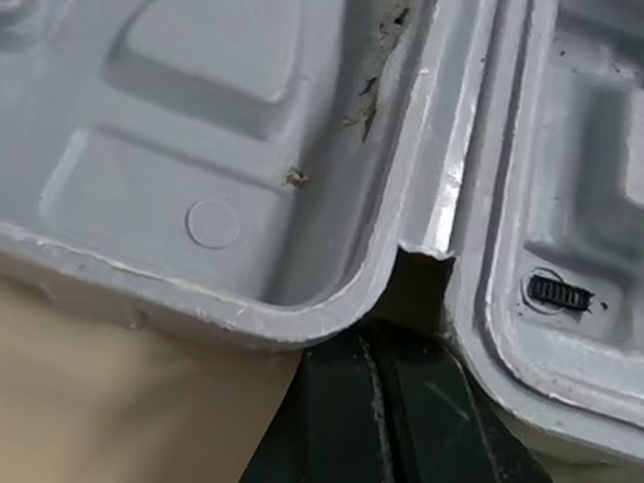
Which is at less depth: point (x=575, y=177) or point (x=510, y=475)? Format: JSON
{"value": "point (x=510, y=475)"}

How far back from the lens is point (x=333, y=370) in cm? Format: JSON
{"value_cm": 7.1}

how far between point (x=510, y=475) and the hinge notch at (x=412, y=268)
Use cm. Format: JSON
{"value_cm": 2.8}

